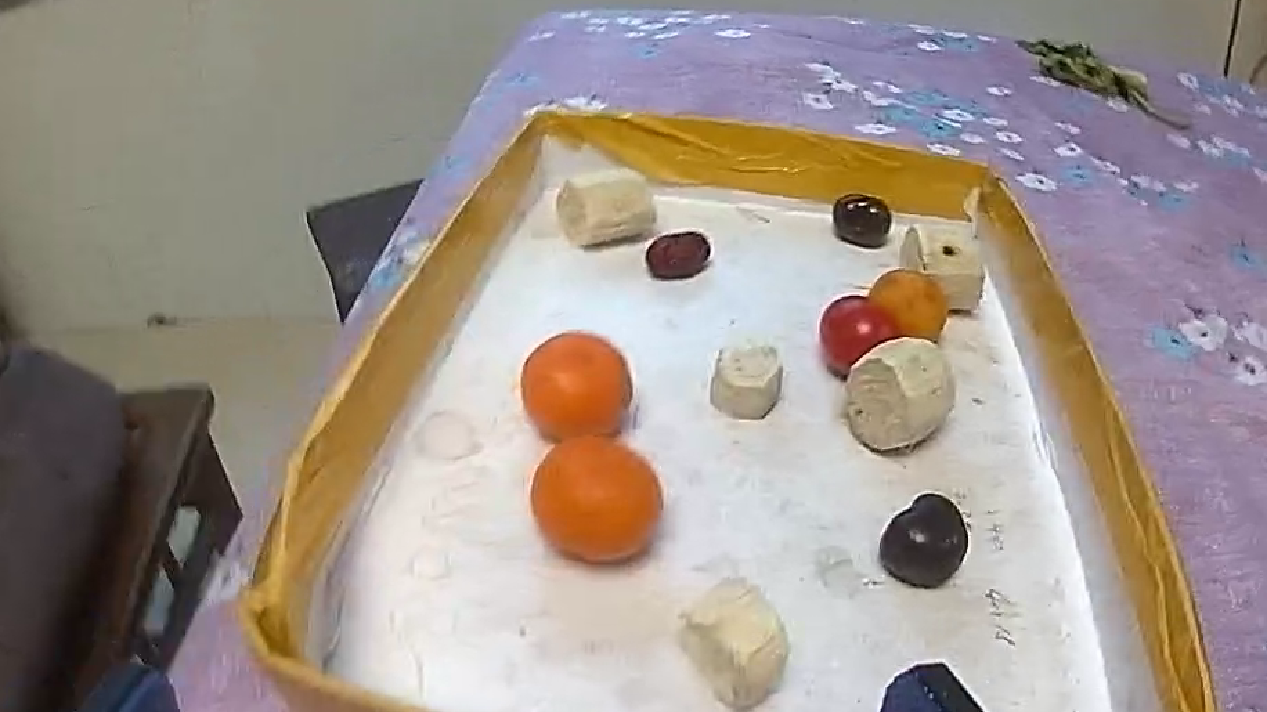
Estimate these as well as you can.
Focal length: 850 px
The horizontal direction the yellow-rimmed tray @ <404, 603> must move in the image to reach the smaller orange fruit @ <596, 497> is right.
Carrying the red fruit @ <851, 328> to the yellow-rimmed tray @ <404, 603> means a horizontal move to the left in the frame.
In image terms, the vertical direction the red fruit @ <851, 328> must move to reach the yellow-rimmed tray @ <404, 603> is down.
